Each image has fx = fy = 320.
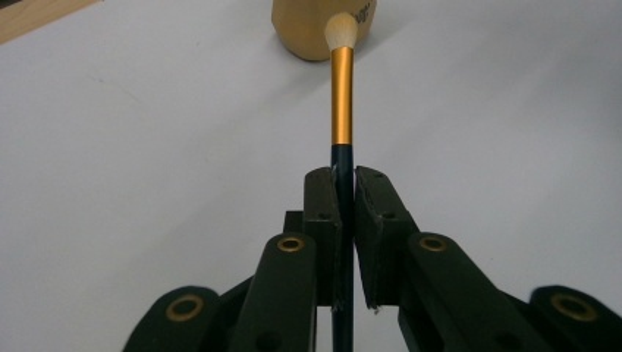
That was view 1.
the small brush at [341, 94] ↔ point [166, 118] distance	0.184 m
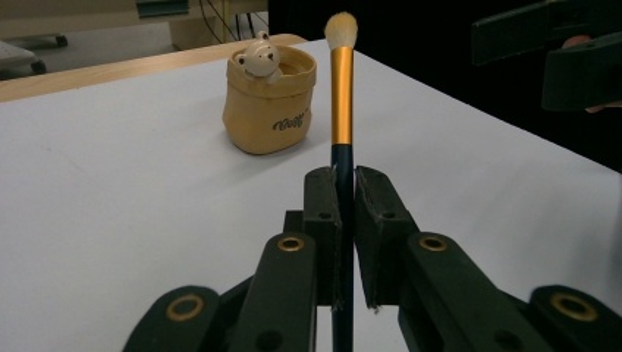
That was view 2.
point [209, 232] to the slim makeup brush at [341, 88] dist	0.170 m
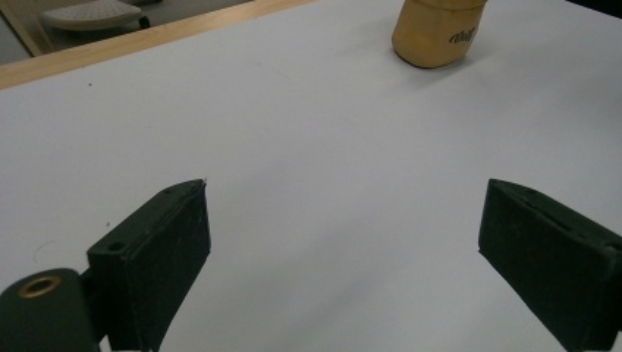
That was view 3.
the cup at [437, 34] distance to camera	0.303 m
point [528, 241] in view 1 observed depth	0.192 m
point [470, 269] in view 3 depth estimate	0.192 m
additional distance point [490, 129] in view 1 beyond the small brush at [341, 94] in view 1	0.134 m
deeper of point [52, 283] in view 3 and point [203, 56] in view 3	Point [203, 56] in view 3
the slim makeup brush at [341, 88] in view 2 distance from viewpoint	0.095 m
